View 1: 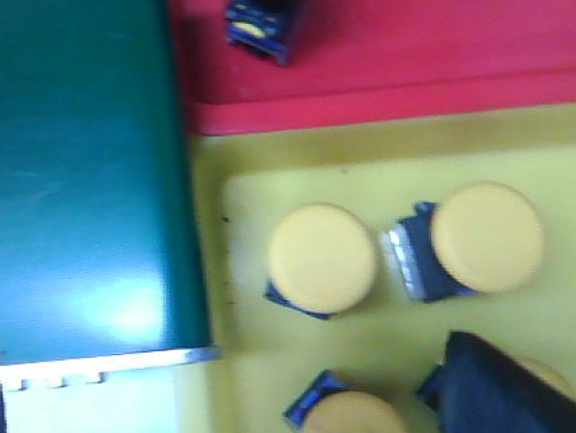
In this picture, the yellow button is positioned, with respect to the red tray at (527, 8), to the left.
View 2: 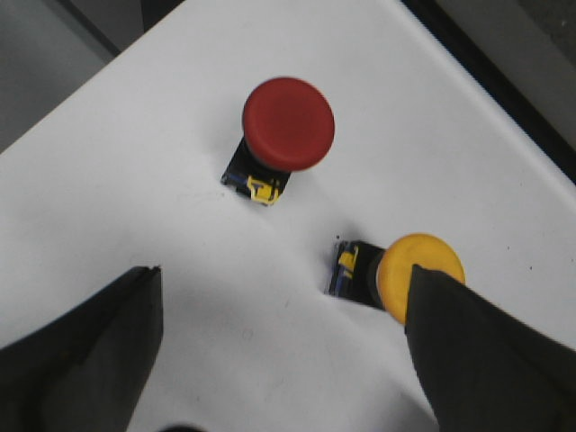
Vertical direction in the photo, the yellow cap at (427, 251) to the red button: up.
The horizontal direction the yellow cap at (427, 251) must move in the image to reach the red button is left.
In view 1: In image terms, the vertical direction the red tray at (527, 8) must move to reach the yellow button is down.
